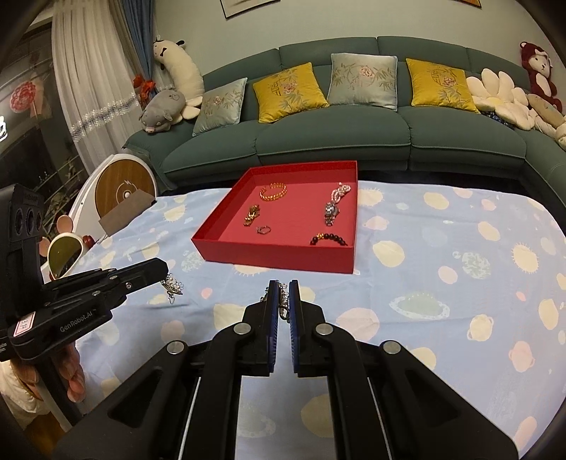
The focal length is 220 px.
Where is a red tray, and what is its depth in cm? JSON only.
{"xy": [295, 218], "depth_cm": 37.8}
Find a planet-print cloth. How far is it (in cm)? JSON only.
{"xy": [458, 275], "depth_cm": 20.6}
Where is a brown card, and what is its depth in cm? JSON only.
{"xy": [138, 202], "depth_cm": 61.1}
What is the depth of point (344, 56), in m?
0.975
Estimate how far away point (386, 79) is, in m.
0.889
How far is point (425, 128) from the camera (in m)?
0.690
